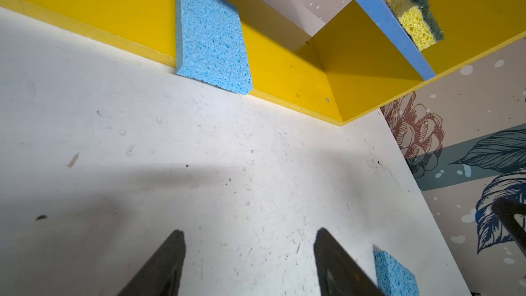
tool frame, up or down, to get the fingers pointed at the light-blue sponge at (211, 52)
up
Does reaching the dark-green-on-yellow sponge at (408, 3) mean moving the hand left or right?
right
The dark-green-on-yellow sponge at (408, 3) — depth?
0.194 m
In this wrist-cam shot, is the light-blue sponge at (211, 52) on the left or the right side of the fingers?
left
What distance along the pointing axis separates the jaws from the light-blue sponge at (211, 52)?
0.136 m
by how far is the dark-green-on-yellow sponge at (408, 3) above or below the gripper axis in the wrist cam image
0.100 m up
